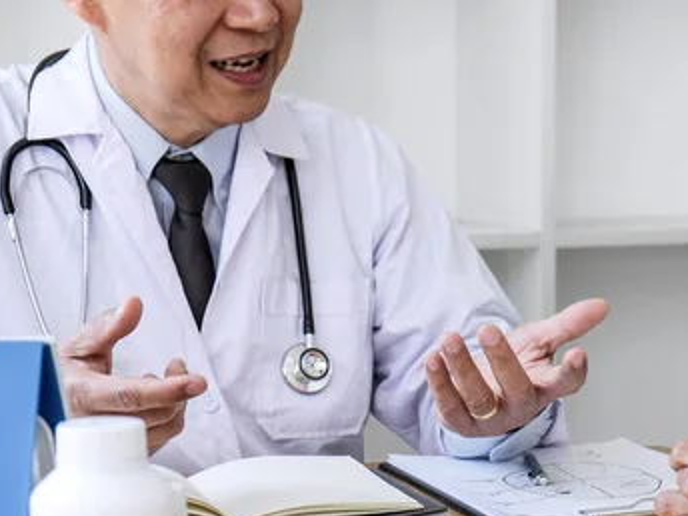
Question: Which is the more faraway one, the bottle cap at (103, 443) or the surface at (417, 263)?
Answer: surface at (417, 263)

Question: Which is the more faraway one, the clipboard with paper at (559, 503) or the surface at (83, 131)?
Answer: surface at (83, 131)

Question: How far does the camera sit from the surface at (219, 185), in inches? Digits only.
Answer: 76.8

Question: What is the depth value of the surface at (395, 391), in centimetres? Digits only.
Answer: 201.8

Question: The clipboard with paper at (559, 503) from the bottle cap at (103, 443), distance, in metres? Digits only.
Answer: 0.449

